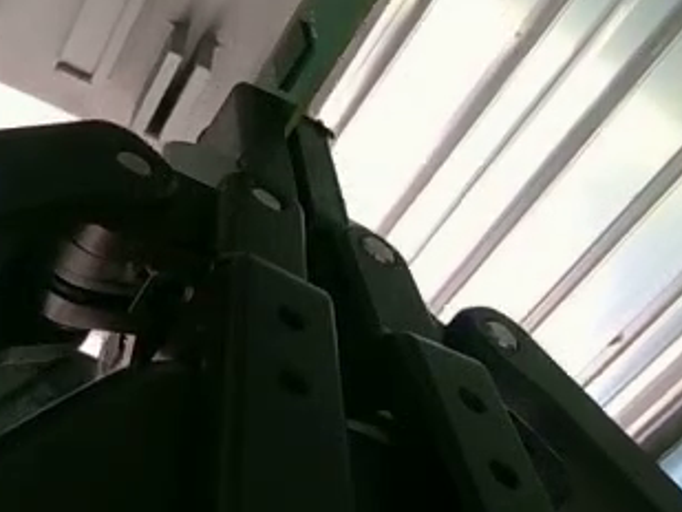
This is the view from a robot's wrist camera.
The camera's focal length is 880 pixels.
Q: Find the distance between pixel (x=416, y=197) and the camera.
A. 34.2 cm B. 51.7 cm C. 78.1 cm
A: A
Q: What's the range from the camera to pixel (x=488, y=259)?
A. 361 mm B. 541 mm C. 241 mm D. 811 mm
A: A
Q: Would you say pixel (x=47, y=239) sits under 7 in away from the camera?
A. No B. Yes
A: B
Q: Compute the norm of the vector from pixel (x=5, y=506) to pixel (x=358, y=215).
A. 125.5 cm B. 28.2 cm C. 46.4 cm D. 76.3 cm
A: B
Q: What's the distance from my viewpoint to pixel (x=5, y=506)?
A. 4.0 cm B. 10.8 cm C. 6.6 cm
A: C
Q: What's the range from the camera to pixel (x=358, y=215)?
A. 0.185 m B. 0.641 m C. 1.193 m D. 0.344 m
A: D
